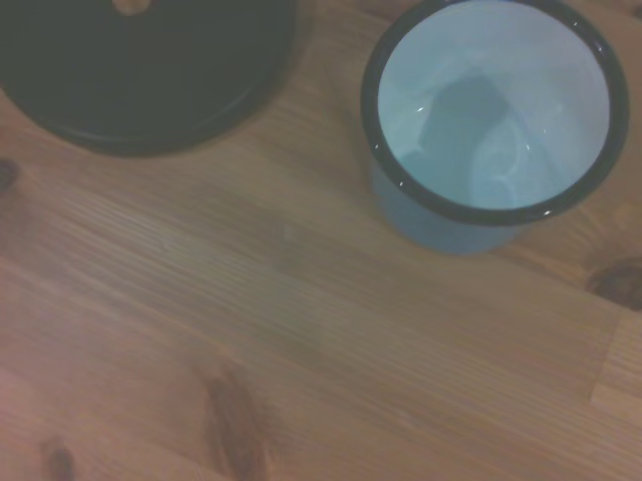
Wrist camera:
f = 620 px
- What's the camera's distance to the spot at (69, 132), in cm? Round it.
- About 30 cm.
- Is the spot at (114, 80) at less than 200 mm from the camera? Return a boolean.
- False
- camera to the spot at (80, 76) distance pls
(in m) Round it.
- I'd say 0.30 m.
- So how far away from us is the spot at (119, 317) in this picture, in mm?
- Roughly 289 mm.
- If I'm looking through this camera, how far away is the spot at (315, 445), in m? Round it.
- Its depth is about 0.27 m.
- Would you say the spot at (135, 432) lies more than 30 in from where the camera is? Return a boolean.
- False
